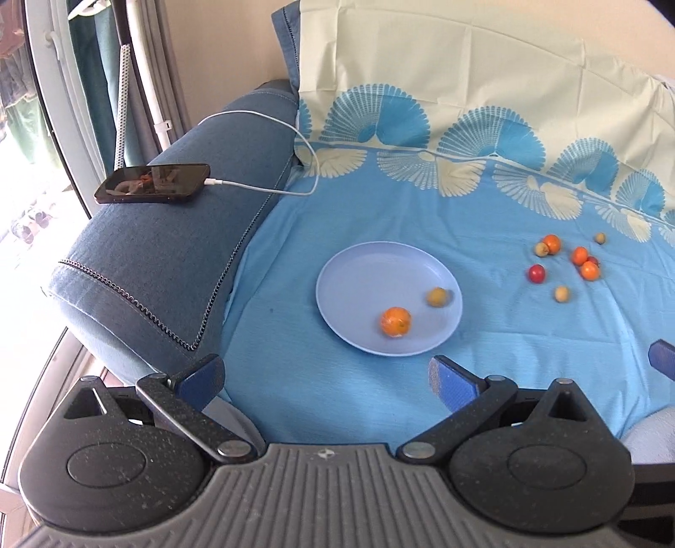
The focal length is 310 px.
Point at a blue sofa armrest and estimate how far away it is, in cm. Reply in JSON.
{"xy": [141, 288], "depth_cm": 27.9}
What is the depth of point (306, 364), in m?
0.367
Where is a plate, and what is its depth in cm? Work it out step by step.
Location: (369, 278)
Endpoints: (316, 299), (462, 299)
Size in pixels = 462 - 316 = 146 px
Real size ≈ 19.9 cm
Depth = focal length · real size / size in pixels = 310 · 19.9 / 146 = 42.3 cm
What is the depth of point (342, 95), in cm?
63.9
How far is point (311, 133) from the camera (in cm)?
68.4
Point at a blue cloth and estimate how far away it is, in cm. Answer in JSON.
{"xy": [303, 385], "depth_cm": 35.0}
